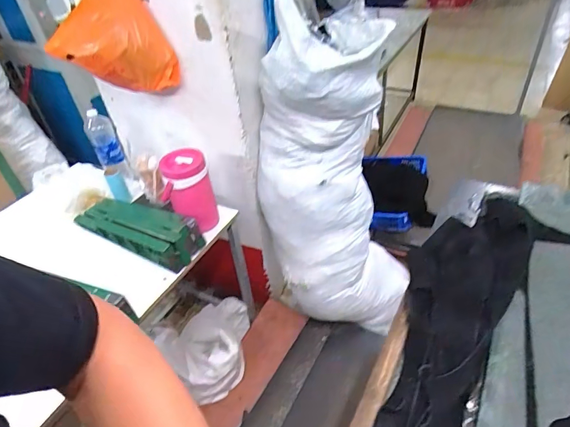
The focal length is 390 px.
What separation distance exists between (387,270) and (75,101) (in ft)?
7.129

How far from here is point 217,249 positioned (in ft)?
5.690

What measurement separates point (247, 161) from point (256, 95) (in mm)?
228

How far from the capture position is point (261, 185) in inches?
55.95

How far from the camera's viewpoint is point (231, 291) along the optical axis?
6.182 feet

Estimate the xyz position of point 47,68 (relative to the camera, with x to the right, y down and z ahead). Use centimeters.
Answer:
(-141.7, -86.2, 232.9)

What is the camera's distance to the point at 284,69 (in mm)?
1055

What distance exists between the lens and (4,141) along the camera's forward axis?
7.773 ft

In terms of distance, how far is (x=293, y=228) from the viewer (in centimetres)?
140.9

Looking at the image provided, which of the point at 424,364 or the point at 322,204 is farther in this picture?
the point at 322,204

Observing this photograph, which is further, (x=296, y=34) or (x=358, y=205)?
(x=358, y=205)

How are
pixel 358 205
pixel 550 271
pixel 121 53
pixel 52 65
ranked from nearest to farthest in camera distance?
pixel 550 271
pixel 121 53
pixel 358 205
pixel 52 65

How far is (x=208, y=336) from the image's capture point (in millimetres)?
1551

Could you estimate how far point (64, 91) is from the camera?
2474 millimetres

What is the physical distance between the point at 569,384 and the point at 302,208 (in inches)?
36.33

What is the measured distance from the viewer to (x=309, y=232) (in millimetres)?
1370

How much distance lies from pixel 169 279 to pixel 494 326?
87.7 centimetres

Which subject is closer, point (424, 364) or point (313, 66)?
point (424, 364)

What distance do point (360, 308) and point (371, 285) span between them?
0.375ft

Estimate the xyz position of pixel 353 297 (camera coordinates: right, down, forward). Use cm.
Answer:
(26.2, 32.1, 149.9)

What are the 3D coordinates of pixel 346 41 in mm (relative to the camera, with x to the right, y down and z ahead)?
(179, -499, 1132)

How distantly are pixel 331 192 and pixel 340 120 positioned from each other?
236 millimetres

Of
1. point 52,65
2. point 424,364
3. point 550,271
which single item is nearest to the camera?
point 424,364
